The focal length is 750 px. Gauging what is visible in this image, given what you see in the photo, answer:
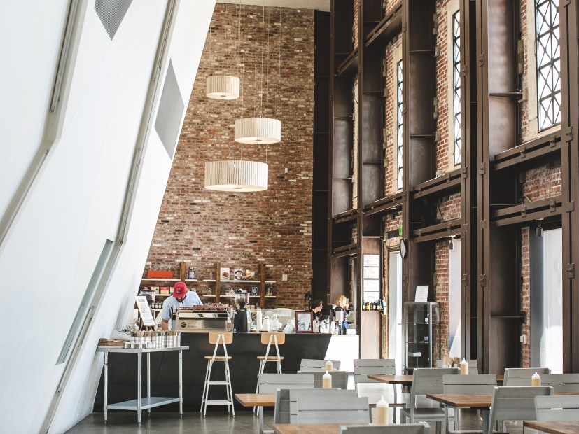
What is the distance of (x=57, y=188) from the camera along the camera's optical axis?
196 inches

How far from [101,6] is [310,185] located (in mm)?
13709

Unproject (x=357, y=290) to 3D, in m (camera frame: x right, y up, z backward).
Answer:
(1.34, -1.46, -14.72)

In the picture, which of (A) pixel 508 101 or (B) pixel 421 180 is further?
(B) pixel 421 180

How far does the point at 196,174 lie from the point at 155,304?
3.22m

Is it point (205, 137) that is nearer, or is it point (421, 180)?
point (421, 180)

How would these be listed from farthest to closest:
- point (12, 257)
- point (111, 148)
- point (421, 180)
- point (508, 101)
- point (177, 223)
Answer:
point (177, 223), point (421, 180), point (508, 101), point (111, 148), point (12, 257)

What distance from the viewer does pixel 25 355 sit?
543cm

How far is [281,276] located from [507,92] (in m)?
9.57

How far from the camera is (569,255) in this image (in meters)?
7.44

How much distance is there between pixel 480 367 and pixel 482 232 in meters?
1.71

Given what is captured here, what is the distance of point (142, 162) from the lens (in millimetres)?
7660

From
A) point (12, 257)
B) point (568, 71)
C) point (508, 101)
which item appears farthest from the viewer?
point (508, 101)

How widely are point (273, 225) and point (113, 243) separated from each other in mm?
10232

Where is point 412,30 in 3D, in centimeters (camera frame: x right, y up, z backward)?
(203, 309, -1233)

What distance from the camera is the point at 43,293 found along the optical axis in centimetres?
544

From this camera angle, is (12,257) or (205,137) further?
(205,137)

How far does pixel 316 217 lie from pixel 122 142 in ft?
37.5

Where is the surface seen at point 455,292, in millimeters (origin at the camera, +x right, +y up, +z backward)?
(2510, -1149, -11239)

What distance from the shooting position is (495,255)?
9.28 meters

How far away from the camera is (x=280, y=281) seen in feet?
59.1

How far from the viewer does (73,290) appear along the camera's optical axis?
20.9 feet

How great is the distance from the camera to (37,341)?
18.5 ft
